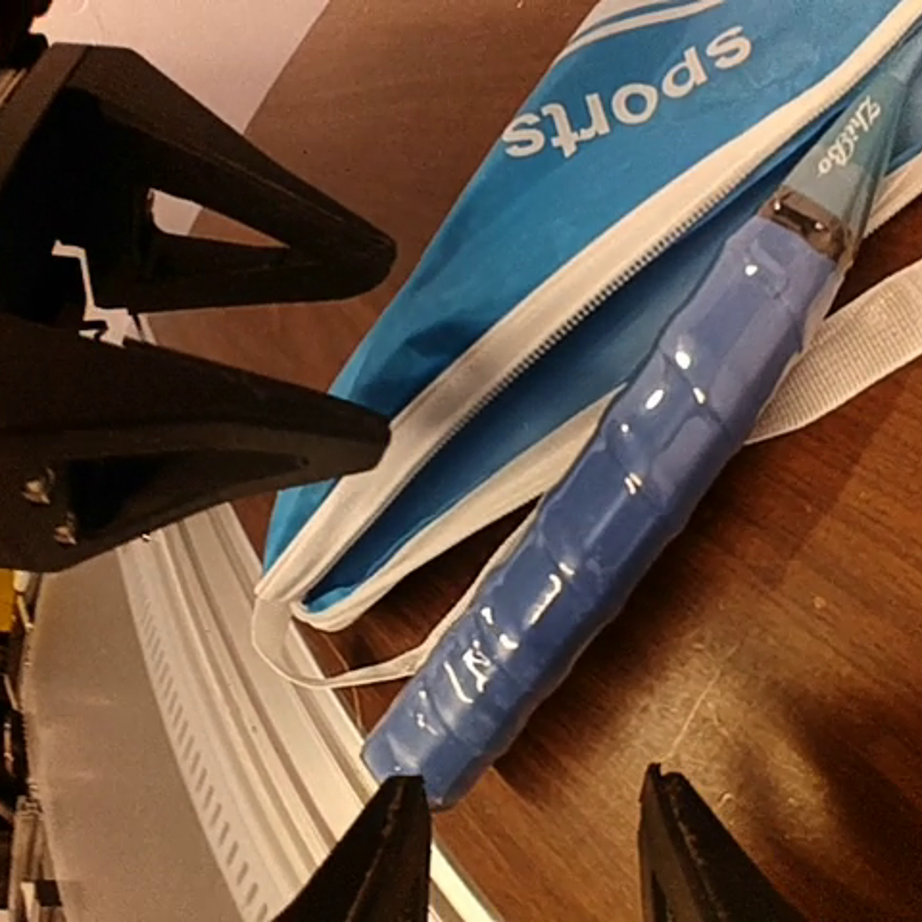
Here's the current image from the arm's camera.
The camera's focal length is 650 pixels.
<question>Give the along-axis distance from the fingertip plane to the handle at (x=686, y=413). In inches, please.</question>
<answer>About 2 in.</answer>
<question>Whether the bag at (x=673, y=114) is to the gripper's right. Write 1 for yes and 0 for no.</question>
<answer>1</answer>
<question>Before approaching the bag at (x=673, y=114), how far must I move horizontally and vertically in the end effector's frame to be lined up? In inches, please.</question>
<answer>The alignment correction needed for the bag at (x=673, y=114) in the gripper's frame is 1 in right and 4 in up.</answer>
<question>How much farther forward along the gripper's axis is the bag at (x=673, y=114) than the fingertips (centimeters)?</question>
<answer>I'd say 11 cm.</answer>
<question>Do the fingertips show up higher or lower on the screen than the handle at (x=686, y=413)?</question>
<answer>In the photo, the fingertips appear lower than the handle at (x=686, y=413).</answer>
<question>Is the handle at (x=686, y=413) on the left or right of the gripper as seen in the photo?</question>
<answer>Going by the photo, right.</answer>
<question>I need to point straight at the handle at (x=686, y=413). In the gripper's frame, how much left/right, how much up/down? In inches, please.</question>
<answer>The gripper should go 1 in right and 2 in up.</answer>
